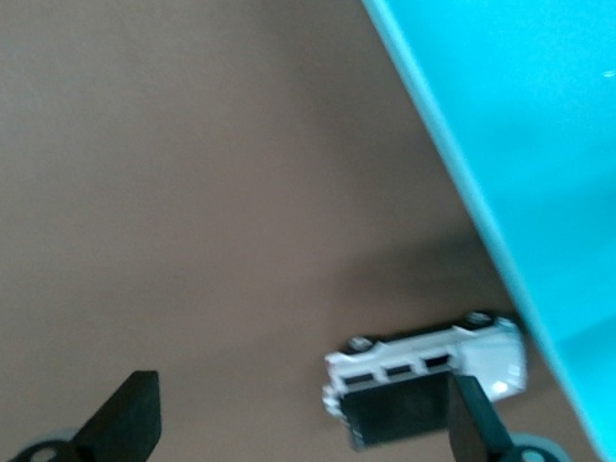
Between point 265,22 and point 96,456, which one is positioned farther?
point 265,22

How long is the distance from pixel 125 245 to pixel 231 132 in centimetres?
10.1

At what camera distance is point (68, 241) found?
0.326m

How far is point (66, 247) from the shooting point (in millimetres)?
327

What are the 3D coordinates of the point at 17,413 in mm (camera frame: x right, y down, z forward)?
(-200, 126, 362)

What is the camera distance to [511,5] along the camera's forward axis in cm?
27.7

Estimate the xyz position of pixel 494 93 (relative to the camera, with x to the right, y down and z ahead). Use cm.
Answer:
(11.4, -8.4, 29.1)

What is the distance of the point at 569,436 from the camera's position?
359 mm

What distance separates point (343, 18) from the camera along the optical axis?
0.283m

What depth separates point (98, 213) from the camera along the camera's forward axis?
32.0cm

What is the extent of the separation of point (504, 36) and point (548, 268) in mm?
153

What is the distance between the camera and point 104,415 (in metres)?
0.129

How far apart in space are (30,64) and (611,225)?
0.375m

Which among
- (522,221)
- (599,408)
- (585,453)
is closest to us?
(599,408)

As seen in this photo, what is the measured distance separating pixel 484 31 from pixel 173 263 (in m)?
0.240

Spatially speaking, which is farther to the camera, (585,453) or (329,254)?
(585,453)

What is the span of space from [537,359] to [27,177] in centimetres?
35.7

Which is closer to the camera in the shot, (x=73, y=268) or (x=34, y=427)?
(x=73, y=268)

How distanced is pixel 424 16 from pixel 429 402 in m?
0.232

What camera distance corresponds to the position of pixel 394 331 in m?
0.339

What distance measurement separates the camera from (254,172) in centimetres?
31.0

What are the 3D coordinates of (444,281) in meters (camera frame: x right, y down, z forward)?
(0.091, 0.034, 0.327)

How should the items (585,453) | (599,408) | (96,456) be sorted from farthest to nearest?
(585,453)
(599,408)
(96,456)
